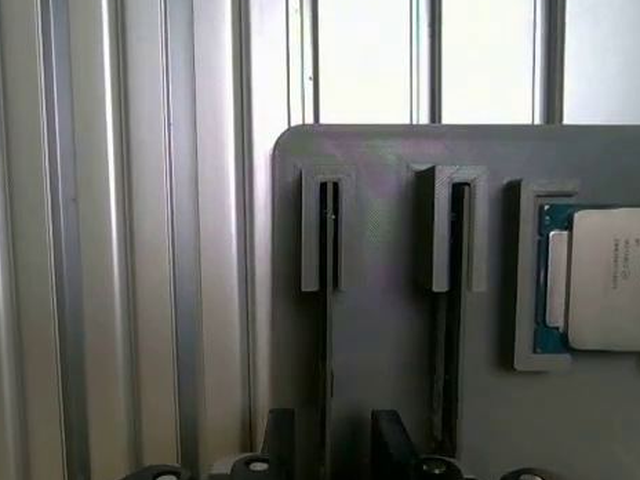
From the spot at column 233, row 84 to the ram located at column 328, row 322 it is 8.3 cm.
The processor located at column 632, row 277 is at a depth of 16.3 cm.
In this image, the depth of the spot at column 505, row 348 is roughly 17.5 cm.
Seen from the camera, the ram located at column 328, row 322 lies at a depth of 15.8 cm.
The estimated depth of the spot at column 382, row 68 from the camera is 18.0 cm.
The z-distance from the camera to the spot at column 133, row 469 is 17.8 cm.
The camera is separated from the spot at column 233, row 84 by 17.9 cm.
